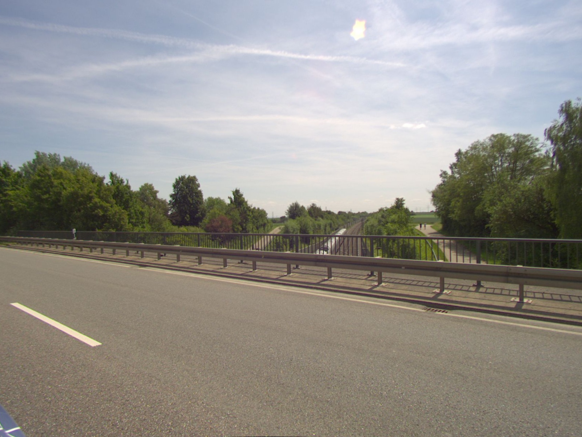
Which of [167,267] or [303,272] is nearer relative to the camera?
[303,272]

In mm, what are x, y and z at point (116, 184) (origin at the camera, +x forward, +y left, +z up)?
(33771, 16653, 3111)

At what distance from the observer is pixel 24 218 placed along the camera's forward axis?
122 feet

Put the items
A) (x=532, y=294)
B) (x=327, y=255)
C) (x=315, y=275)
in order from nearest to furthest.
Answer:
1. (x=532, y=294)
2. (x=327, y=255)
3. (x=315, y=275)

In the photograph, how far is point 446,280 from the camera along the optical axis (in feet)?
27.4

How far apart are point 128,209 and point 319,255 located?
28.9 m

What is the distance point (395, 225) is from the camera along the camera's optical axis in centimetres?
7464

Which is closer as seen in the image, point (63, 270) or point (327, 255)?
point (327, 255)

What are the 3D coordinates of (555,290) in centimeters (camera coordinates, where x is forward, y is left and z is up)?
(718, -500, -132)

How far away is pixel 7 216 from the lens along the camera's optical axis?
40410 millimetres

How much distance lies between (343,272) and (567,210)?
29.4 metres

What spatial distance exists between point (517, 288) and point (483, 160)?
53.4 metres

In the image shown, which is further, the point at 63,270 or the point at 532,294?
the point at 63,270

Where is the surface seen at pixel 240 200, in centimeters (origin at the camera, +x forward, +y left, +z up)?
(7914, 1123, 395)

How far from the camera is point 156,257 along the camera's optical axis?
50.3 ft

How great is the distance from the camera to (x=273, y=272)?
1040cm

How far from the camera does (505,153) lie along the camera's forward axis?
176ft

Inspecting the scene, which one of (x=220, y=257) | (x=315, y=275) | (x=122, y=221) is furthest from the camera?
(x=122, y=221)

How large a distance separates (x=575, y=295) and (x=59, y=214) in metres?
34.5

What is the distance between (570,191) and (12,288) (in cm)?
3558

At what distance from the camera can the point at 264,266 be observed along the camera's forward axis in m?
11.5

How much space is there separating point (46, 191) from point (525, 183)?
45.9 m

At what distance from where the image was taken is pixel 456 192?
64.2m
